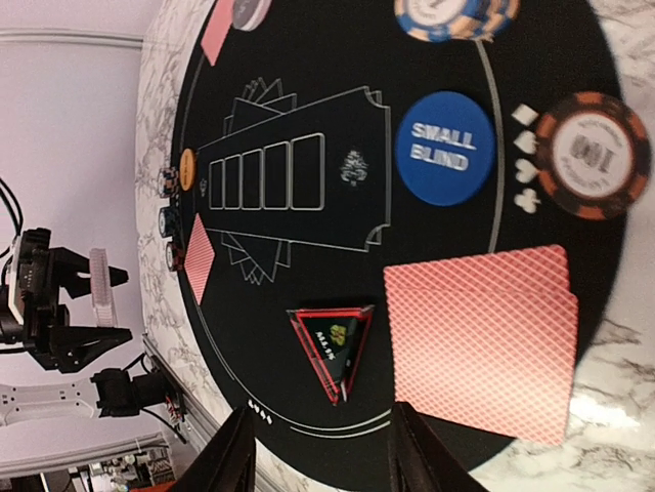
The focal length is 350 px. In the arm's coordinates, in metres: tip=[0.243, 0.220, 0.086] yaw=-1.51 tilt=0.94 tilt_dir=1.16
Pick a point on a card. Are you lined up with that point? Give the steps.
Card: at (485, 359)
Where the gripper would land, going straight down: (456, 351)
Offset right in the picture ≈ 0.015 m
Offset up in the picture ≈ 0.000 m
Picture right, in the arm's axes = (cos(yaw), sin(yaw)) = (cos(-1.51), sin(-1.51)) = (0.061, -0.998)
Picture up, in the arm's axes = (-sin(yaw), cos(yaw)) = (0.998, 0.061)
Move = offset right × picture right + offset up × picture up = 0.015 × (0.061, -0.998) + 0.000 × (0.998, 0.061) = (0.001, -0.015) m
New position = tip + move = (0.243, 0.220) + (0.001, -0.015) = (0.244, 0.205) m
Distance to move = √(0.001² + (-0.015)²) = 0.015 m
Lined up (within 0.02 m)? 0.015 < 0.02, so yes
